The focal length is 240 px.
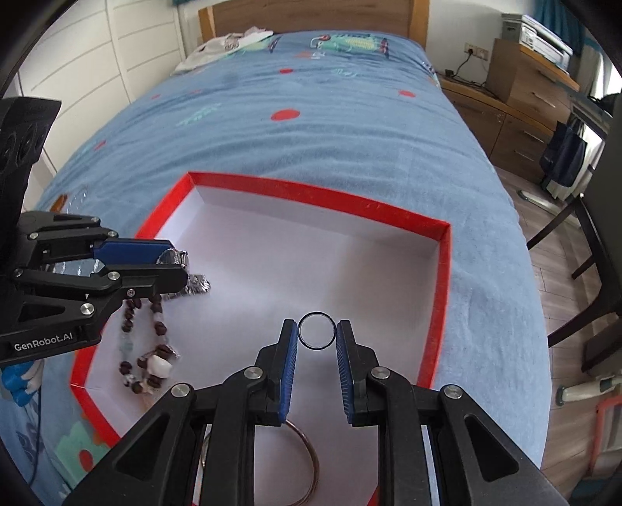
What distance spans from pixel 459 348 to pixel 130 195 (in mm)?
372

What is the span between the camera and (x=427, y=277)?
146mm

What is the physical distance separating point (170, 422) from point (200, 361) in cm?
9.0

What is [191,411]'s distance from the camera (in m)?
0.059

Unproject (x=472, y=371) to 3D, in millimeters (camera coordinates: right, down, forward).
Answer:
(98, 66, 117)

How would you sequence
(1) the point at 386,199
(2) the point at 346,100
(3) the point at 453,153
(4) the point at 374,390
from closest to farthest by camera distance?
(4) the point at 374,390 → (1) the point at 386,199 → (3) the point at 453,153 → (2) the point at 346,100

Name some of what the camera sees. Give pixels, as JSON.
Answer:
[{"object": "thin ring", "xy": [317, 331]}, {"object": "metal bangle", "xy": [306, 459]}]

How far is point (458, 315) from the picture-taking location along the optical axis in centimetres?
13.8

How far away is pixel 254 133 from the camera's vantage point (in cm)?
27.9

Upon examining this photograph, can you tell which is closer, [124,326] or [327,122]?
[124,326]

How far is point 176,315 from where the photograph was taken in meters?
0.149

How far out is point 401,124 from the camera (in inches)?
11.48

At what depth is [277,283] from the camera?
158 mm

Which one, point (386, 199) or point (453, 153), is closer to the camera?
point (386, 199)

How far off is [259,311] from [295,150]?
184mm

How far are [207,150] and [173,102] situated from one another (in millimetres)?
426

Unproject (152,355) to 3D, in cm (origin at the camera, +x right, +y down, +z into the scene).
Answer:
(-11.0, 6.1, 12.6)

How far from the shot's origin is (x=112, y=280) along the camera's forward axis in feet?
0.275
